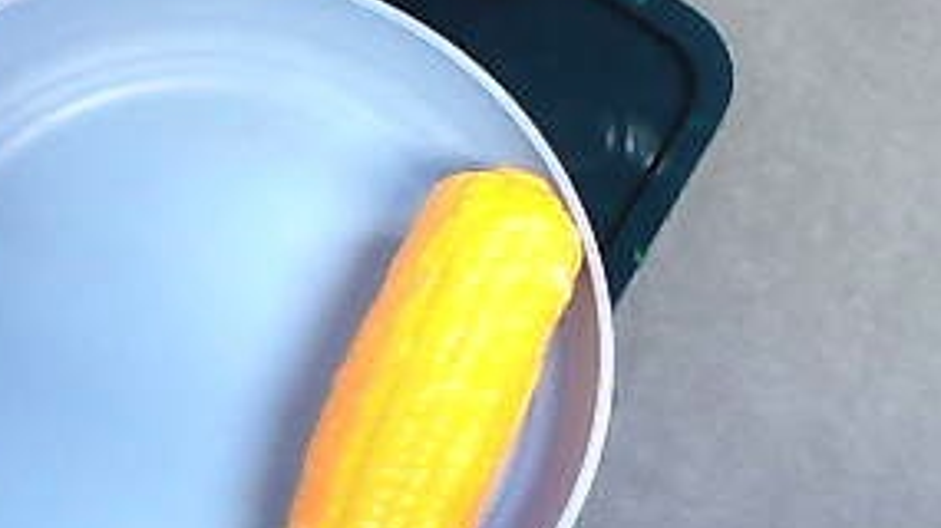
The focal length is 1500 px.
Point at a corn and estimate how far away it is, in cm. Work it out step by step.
Pixel: (440, 374)
Edge pixels: (331, 396), (502, 465)
Apparent size = √((502 − 331)² + (465 − 396)²) = 184 px
Real size ≈ 4.7 cm
Depth = focal length × real size ÷ apparent size = 1500 × 4.7 ÷ 184 = 38.3 cm
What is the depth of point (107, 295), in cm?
39.7
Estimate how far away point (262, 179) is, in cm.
41.3
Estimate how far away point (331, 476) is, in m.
0.37
